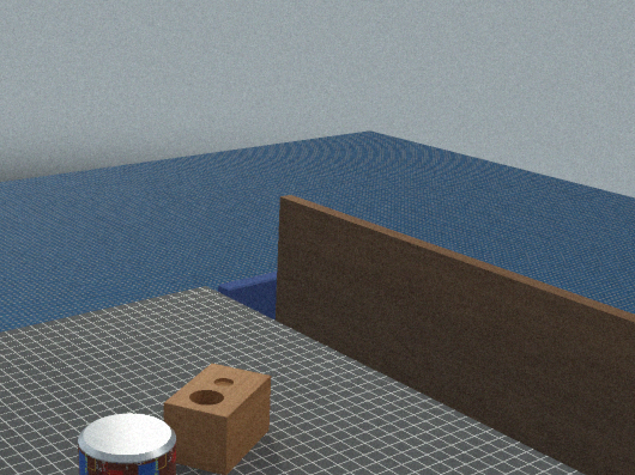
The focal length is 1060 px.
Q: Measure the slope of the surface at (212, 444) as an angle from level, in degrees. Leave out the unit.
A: 90
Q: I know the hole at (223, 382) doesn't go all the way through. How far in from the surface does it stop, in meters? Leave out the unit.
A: 0.004
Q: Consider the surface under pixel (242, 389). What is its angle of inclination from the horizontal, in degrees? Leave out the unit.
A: 0
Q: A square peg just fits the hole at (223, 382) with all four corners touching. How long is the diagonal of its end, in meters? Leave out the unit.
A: 0.019
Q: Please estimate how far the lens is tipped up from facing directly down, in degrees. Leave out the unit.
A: 73
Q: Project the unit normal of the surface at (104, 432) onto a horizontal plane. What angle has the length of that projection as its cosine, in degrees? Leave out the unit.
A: 90
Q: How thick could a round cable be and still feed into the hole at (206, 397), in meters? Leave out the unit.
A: 0.032
